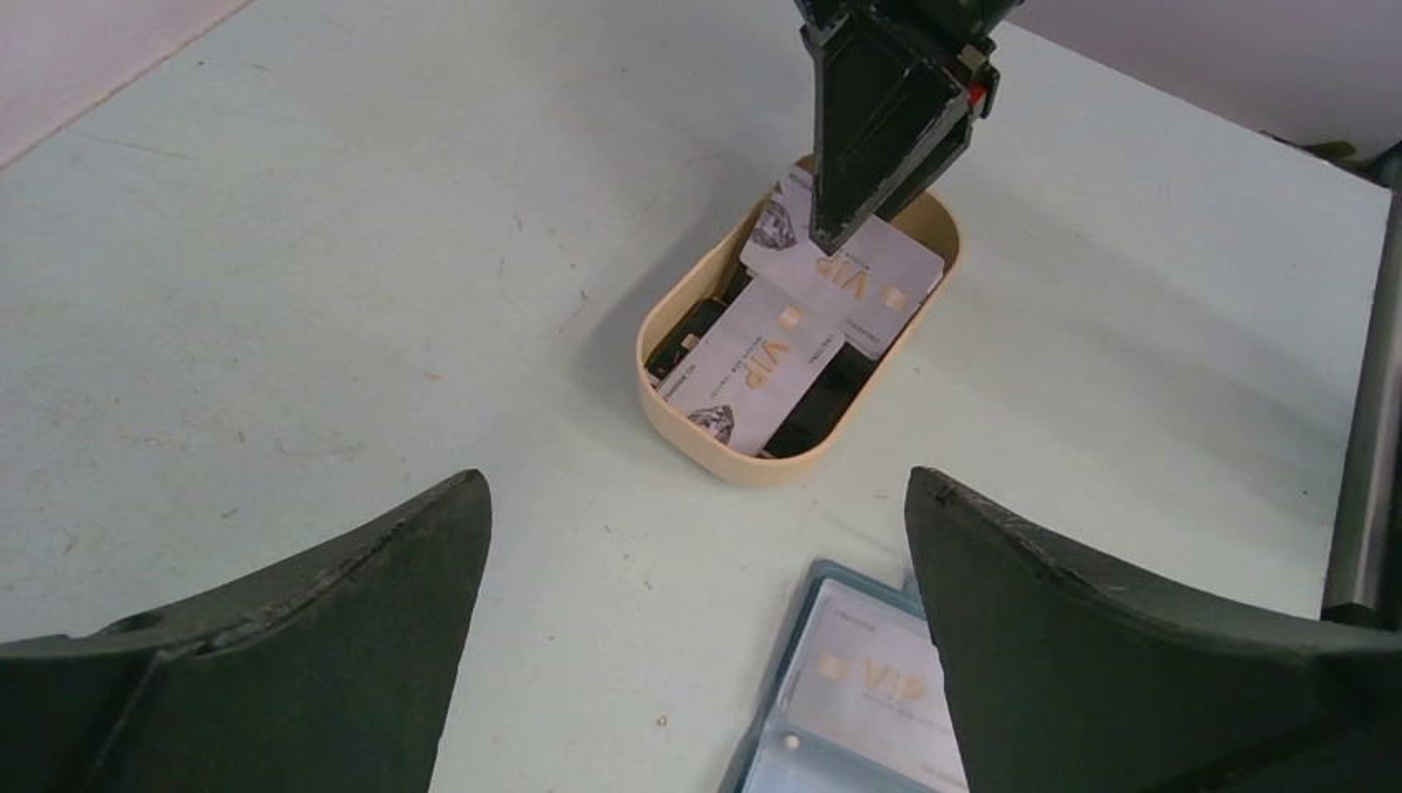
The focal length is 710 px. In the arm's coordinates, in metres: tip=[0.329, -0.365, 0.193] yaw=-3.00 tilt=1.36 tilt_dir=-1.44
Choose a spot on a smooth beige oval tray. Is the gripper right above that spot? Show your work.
Smooth beige oval tray: pixel (926, 222)
Spot straight below the gripper: (668, 632)
Offset right in the image ≈ 0.135 m
Offset up in the image ≈ 0.211 m
Image right, in the arm's axes = (cos(yaw), sin(yaw)) = (cos(-3.00), sin(-3.00)) = (-0.990, -0.141)
Image up, in the arm's axes = (-sin(yaw), cos(yaw)) = (0.141, -0.990)
Move = offset right · image right + offset up · image up = 0.135 · (-0.990, -0.141) + 0.211 · (0.141, -0.990) = (-0.104, -0.228) m
Target = tip + move = (0.329, -0.365) + (-0.104, -0.228) = (0.225, -0.593) m
Length of the move = √((-0.104)² + (-0.228)²) = 0.251 m
Lined up (within 0.02 m)? 0.251 ≥ 0.02, so no
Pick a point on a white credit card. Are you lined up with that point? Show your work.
White credit card: pixel (863, 284)
Spot straight below the gripper: (668, 632)
Offset right in the image ≈ 0.094 m
Offset up in the image ≈ 0.164 m
Image right, in the arm's axes = (cos(yaw), sin(yaw)) = (cos(-3.00), sin(-3.00)) = (-0.990, -0.141)
Image up, in the arm's axes = (-sin(yaw), cos(yaw)) = (0.141, -0.990)
Move = offset right · image right + offset up · image up = 0.094 · (-0.990, -0.141) + 0.164 · (0.141, -0.990) = (-0.070, -0.176) m
Target = tip + move = (0.329, -0.365) + (-0.070, -0.176) = (0.259, -0.541) m
Length of the move = √((-0.070)² + (-0.176)²) = 0.189 m
Lined up (within 0.02 m)? 0.189 ≥ 0.02, so no
